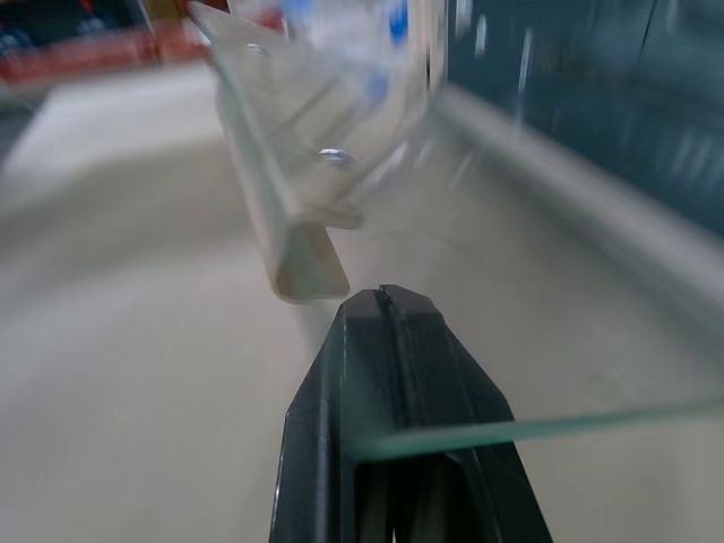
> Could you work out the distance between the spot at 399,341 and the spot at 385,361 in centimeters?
0.4 cm
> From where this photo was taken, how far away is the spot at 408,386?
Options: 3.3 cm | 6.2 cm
6.2 cm
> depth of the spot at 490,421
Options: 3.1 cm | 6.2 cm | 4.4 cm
6.2 cm
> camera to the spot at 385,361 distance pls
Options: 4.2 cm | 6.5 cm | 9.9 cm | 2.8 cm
6.5 cm
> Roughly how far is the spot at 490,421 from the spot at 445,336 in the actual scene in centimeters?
1.4 cm
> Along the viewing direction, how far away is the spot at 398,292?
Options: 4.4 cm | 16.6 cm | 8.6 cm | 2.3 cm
8.6 cm
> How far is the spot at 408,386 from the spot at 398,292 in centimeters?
2.7 cm
